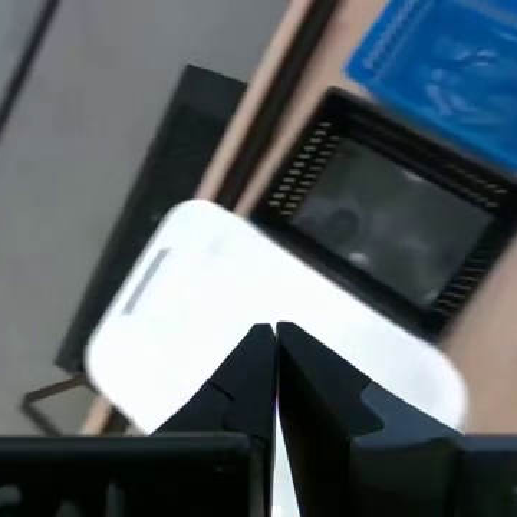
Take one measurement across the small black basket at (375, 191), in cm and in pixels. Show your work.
Real span ≈ 15.6 cm
Opposite edges: (293, 145), (488, 269)
Span in pixels = √((488 − 293)² + (269 − 145)²) = 231 px
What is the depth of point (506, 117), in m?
0.35
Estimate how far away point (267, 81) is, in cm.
45.2
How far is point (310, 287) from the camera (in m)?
0.29
